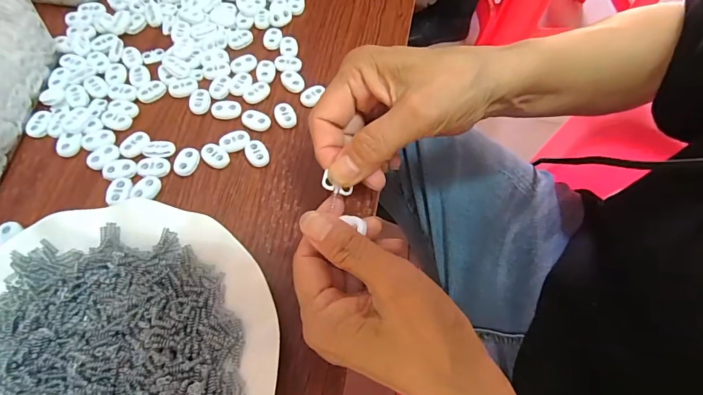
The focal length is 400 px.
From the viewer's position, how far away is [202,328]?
231 mm

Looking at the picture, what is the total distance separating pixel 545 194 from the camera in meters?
0.415

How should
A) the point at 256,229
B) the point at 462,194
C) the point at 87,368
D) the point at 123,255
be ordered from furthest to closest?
1. the point at 462,194
2. the point at 256,229
3. the point at 123,255
4. the point at 87,368

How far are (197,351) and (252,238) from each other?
3.14 inches

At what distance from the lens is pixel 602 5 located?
1.197 meters

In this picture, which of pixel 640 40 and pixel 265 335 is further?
pixel 640 40

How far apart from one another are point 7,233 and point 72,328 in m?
0.091

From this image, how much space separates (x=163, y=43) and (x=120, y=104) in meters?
0.073

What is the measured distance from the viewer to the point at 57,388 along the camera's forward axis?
0.692 ft

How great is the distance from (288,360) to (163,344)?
0.230ft

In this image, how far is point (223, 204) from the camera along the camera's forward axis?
0.287 m

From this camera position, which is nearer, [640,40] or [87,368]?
[87,368]

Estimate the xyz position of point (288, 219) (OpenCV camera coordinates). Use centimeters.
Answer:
(-4.4, 1.5, 28.4)

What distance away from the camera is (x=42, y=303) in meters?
0.230

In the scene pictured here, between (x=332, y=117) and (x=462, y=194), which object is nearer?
(x=332, y=117)

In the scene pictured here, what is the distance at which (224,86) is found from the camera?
32.4 cm

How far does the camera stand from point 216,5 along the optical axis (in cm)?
36.3

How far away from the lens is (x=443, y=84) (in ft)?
0.709

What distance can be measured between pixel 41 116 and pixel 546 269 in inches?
17.21

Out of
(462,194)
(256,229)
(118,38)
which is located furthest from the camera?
(462,194)

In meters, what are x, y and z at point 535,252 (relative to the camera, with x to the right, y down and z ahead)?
(0.175, 0.052, 0.383)

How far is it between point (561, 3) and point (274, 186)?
1302mm

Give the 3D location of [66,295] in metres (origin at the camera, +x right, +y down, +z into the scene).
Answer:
(-0.166, 0.057, 0.235)
